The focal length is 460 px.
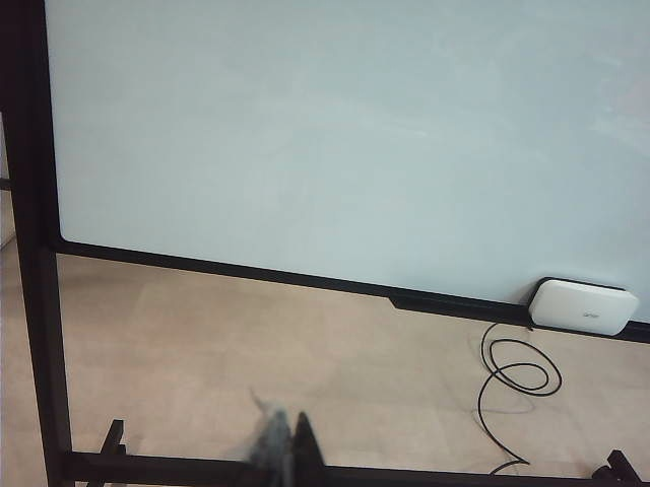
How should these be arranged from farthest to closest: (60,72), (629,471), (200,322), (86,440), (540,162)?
(200,322), (629,471), (86,440), (540,162), (60,72)

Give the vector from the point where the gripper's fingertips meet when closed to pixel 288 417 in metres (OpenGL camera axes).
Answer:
(-0.107, -0.411, -1.105)

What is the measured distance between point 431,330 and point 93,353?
3.516 ft

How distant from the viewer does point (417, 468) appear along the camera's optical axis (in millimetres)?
1146

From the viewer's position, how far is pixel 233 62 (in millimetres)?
423

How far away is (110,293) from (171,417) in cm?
53.9

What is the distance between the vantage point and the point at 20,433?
40.02 inches

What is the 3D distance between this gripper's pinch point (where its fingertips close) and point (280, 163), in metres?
0.401

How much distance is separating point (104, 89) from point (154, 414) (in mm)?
925

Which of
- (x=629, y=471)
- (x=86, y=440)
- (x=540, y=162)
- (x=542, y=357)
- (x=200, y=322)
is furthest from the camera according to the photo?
(x=542, y=357)

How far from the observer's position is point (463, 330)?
168.6 cm

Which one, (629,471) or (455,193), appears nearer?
(455,193)

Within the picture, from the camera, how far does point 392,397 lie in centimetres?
133.3

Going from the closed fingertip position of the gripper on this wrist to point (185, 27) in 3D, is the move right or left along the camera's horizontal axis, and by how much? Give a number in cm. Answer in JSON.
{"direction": "left", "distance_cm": 12.1}

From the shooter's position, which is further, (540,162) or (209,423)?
(209,423)

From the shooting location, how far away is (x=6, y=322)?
4.216ft

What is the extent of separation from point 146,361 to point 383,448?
673mm

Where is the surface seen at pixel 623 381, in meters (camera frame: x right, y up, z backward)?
(1.005, -0.478, -1.608)

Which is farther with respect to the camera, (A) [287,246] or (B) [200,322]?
(B) [200,322]

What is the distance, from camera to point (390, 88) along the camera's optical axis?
1.460 ft

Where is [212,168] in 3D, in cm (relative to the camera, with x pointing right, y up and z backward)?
(-12.4, 7.8, -47.2)

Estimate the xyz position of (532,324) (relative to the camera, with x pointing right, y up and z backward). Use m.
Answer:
(0.246, -0.099, -0.573)

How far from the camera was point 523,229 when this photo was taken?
534mm

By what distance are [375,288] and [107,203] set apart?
312 mm

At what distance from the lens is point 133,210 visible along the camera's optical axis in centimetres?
48.9

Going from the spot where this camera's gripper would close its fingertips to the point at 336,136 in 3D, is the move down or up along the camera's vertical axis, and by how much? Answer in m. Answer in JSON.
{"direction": "up", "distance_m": 0.147}

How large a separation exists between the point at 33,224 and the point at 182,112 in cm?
19.5
